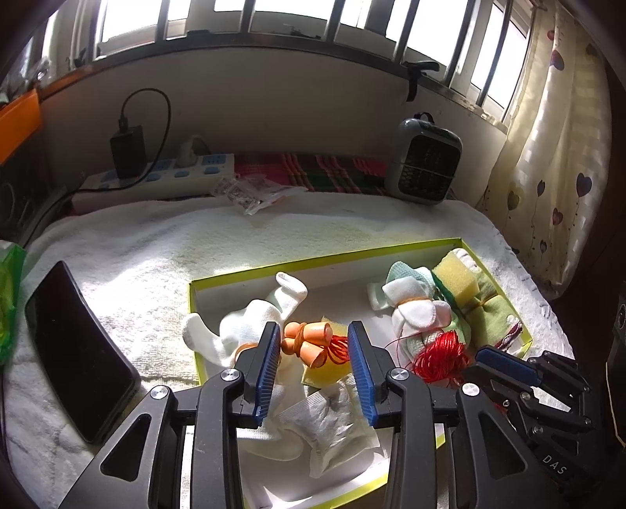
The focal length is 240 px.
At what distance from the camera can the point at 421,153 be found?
298mm

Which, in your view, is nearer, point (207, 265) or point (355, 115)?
point (207, 265)

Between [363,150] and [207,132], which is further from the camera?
[363,150]

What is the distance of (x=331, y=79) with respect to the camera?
1.039 feet

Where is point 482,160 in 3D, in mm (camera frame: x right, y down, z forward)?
(480, -298, 509)

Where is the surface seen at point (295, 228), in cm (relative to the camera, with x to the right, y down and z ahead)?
(-1.7, -3.8, 23.9)

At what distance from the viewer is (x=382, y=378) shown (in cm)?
7.6

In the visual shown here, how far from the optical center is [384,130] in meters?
0.41

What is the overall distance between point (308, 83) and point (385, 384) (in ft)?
1.38

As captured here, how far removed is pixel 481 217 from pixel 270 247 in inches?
15.96

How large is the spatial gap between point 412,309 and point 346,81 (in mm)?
386

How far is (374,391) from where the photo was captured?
71 millimetres

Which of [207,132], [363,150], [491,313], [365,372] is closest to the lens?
[365,372]

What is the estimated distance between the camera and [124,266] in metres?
0.17

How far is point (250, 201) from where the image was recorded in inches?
9.67

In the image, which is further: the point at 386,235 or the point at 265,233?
the point at 386,235

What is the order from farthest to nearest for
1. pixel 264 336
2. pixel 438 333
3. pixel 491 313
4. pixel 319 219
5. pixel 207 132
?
pixel 207 132
pixel 319 219
pixel 491 313
pixel 438 333
pixel 264 336

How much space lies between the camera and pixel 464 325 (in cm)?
17.3

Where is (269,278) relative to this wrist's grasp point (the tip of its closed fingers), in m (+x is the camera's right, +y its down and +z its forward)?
(-0.029, -0.027, 0.034)

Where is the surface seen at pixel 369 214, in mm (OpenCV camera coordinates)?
(75, -68, 302)

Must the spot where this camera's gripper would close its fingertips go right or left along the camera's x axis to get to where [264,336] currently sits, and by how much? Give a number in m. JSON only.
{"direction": "left", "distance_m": 0.021}

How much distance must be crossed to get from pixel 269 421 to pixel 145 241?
19.8 centimetres

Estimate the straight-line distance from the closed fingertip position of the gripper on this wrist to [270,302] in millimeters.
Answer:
42

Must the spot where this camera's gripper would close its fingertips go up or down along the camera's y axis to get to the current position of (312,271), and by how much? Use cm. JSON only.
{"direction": "up", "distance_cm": 3.1}

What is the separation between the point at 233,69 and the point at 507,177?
66.1 centimetres

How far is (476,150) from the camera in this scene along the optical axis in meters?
0.48
